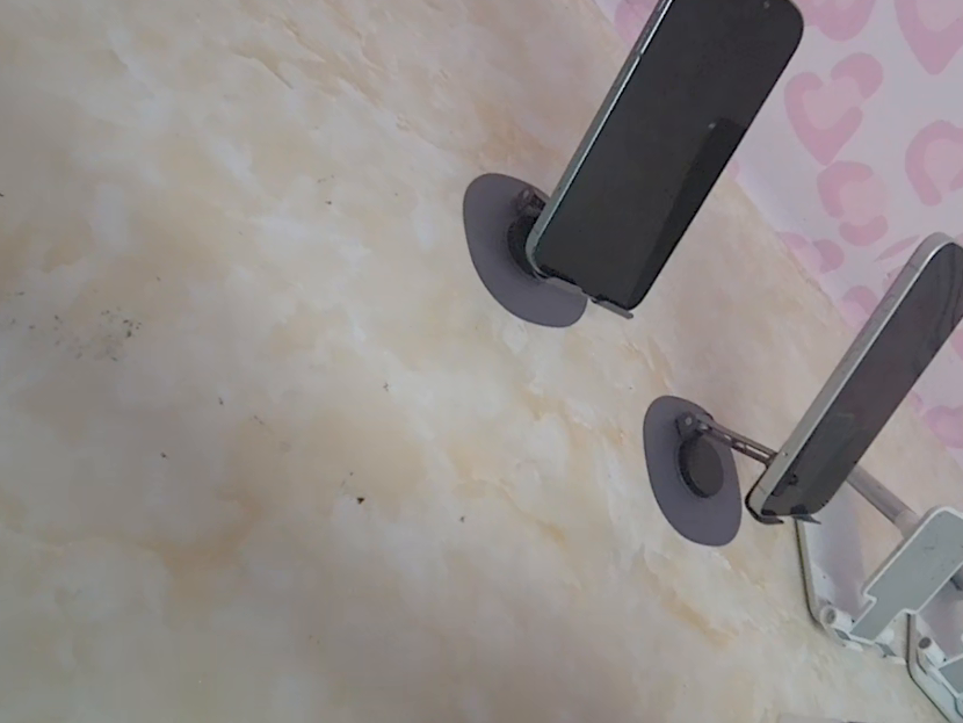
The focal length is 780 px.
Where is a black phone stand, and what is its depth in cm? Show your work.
Location: (507, 202)
Opposite edges: (486, 174), (547, 326)
Size in pixels = √((547 - 486)² + (326 - 174)²) = 164 px
True size ≈ 8.2 cm
Depth = focal length × true size / size in pixels = 780 × 8.2 / 164 = 39.0 cm
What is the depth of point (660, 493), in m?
0.42
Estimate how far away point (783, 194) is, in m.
0.66
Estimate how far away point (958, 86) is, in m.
0.56
